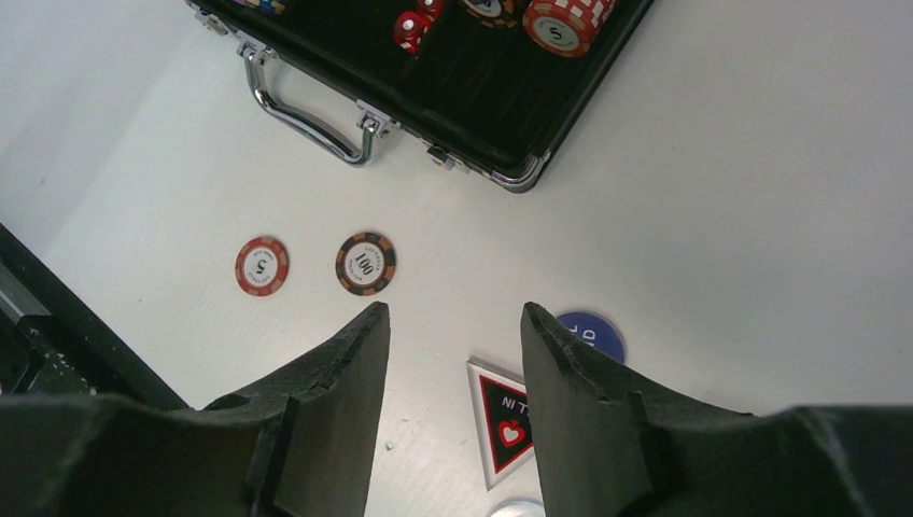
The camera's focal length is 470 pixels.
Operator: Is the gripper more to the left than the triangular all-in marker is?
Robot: yes
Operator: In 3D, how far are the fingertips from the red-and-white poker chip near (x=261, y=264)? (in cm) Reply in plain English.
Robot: About 21 cm.
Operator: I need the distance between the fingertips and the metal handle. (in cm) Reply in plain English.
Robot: Estimated at 24 cm.
